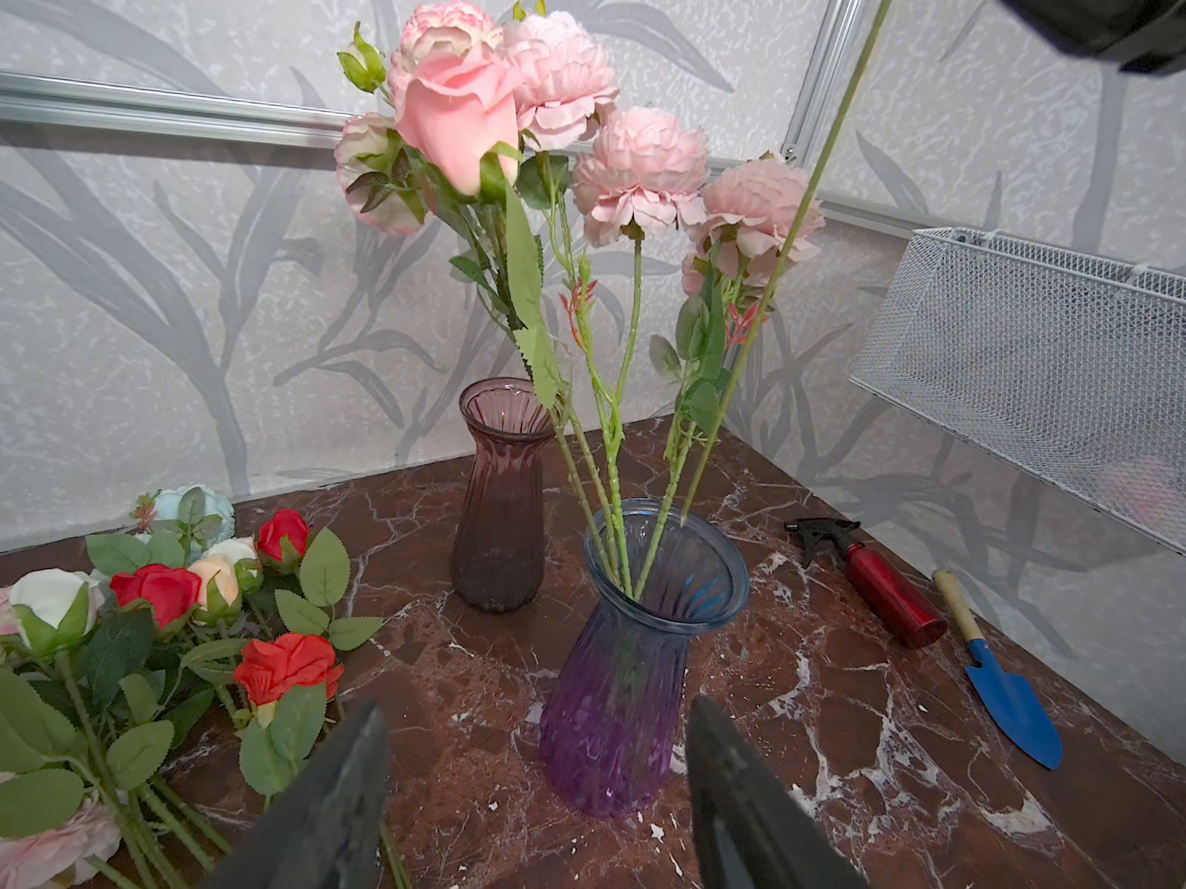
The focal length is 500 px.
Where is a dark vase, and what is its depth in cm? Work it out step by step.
Pixel: (495, 566)
Edge pixels: (495, 612), (508, 377)
Size in pixels = sqrt((508 - 495)^2 + (612 - 377)^2) = 235 px
Real size ≈ 22.3 cm
Depth = focal length * real size / size in pixels = 500 * 22.3 / 235 = 47.4 cm
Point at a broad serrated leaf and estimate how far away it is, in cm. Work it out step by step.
Pixel: (35, 801)
Edge pixels: (6, 780), (26, 836)
Size in pixels = sqrt((26 - 6)^2 + (836 - 780)^2) = 59 px
Real size ≈ 3.2 cm
Depth = focal length * real size / size in pixels = 500 * 3.2 / 59 = 27.1 cm
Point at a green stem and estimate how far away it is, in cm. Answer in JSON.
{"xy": [193, 816], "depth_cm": 34.6}
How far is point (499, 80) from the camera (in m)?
0.218
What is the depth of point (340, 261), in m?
0.567
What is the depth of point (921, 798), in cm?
42.9
